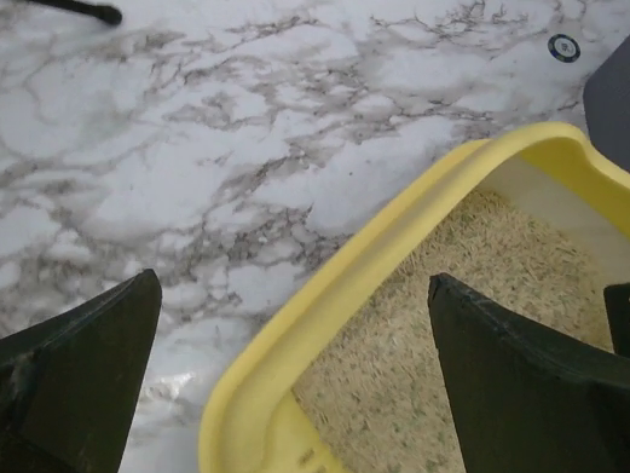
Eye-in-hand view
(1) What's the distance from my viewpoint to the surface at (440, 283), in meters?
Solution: I'd estimate 0.138 m.
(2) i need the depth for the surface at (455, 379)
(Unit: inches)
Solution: That's 4.9 in.
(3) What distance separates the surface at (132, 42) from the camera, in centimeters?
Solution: 46.4 cm from the camera.
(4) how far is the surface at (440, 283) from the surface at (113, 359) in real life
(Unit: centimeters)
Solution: Somewhere around 9.0 cm.
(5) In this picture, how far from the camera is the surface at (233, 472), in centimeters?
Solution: Around 26.9 cm.
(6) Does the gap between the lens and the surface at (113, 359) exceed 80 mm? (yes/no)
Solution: yes
